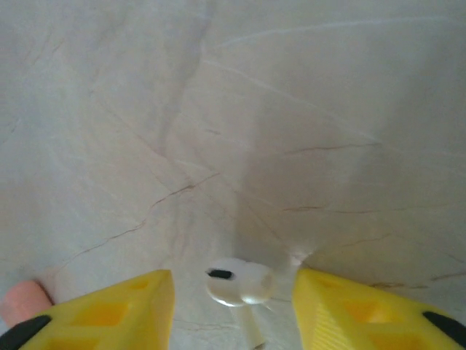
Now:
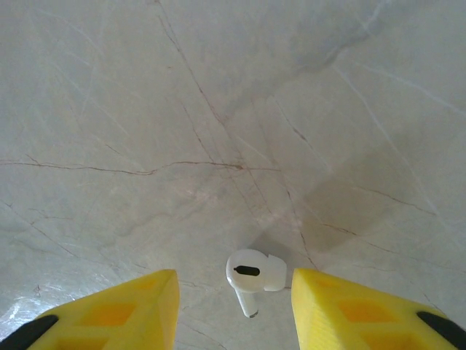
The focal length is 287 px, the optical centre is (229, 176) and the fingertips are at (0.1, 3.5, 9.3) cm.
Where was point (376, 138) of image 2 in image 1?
[270, 98]
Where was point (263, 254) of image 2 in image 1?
[243, 260]
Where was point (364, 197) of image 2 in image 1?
[298, 161]
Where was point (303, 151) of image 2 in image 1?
[224, 144]
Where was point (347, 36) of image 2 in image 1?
[197, 31]
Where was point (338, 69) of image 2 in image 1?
[207, 60]
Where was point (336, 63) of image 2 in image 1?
[203, 56]
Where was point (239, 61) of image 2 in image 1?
[147, 99]
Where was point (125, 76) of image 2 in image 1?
[100, 154]
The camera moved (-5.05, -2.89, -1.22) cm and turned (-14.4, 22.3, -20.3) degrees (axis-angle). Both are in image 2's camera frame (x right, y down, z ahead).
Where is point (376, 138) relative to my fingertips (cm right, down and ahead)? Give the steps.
Match in image 1: (270, 98)
Lens distortion: small
Corrected for the turn = (270, 98) rotated by (14.4, -22.3, 20.3) degrees = (198, 15)
Parallax in x = 198 − 376 = -178 px
Pixels from centre = 198 − 229 = -31 px
Depth = (focal length × move right − pixels from centre × move ahead) / parallax = (287 × (-5.05) − (-31) × (-1.22)) / (-178) = (-1449.35 − 37.82) / (-178) = -1487.17 / (-178) = 8.4 cm
Right of the camera = (x − centre x) × depth / focal length = (376 − 229) × 8.4 / 287 = 4.3 cm
Down from the camera = (y − centre y) × depth / focal length = (138 − 176) × 8.4 / 287 = -1.1 cm
From the fingertips = (right, down, depth) − fingertips = (4.3, -1.1, 8.4) − (0.1, 3.5, 9.3) = (4.2, -4.6, -0.9) cm
Between the fingers? no
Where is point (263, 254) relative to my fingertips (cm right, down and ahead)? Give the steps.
Match in image 1: (243, 260)
Lens distortion: small
Corrected for the turn = (243, 260) rotated by (14.4, -22.3, 20.3) degrees = (112, 169)
Parallax in x = 112 − 263 = -151 px
Pixels from centre = 112 − 229 = -117 px
Depth = (focal length × move right − pixels from centre × move ahead) / parallax = (287 × (-5.05) − (-117) × (-1.22)) / (-151) = (-1449.35 − 142.74) / (-151) = -1592.09 / (-151) = 10.5 cm
Right of the camera = (x − centre x) × depth / focal length = (263 − 229) × 10.5 / 287 = 1.2 cm
Down from the camera = (y − centre y) × depth / focal length = (254 − 176) × 10.5 / 287 = 2.9 cm
From the fingertips = (right, down, depth) − fingertips = (1.2, 2.9, 10.5) − (0.1, 3.5, 9.3) = (1.1, -0.6, 1.2) cm
Between the fingers? maybe
